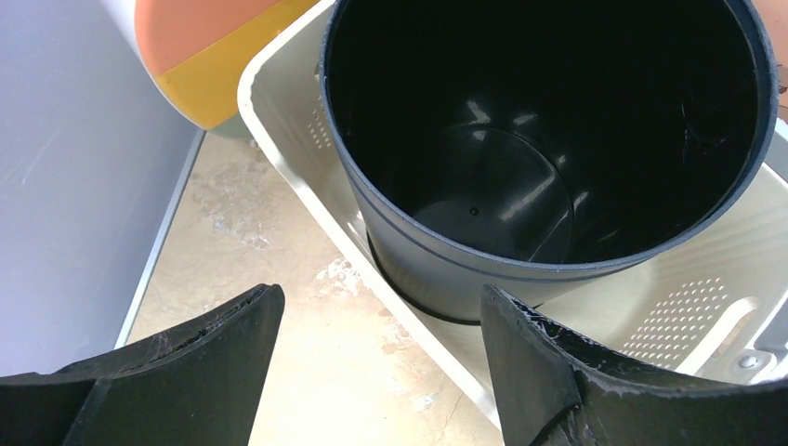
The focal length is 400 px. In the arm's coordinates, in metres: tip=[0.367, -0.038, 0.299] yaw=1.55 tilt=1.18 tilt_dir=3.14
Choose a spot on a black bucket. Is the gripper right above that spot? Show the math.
Black bucket: at (548, 140)
Going straight down, the gripper lands at: (403, 341)
Gap right in the image ≈ 0.155 m
Gap up in the image ≈ 0.199 m
Image right, in the arm's axes = (cos(yaw), sin(yaw)) = (cos(1.55), sin(1.55)) = (0.021, 1.000)
Image up, in the arm's axes = (-sin(yaw), cos(yaw)) = (-1.000, 0.021)
Move = gap right · image right + gap up · image up = 0.155 · (0.021, 1.000) + 0.199 · (-1.000, 0.021) = (-0.196, 0.159) m
Goal = tip + move = (0.367, -0.038) + (-0.196, 0.159) = (0.171, 0.121) m
Length of the move = √((-0.196)² + 0.159²) = 0.252 m
Lined up (within 0.02 m)? 0.252 ≥ 0.02, so no
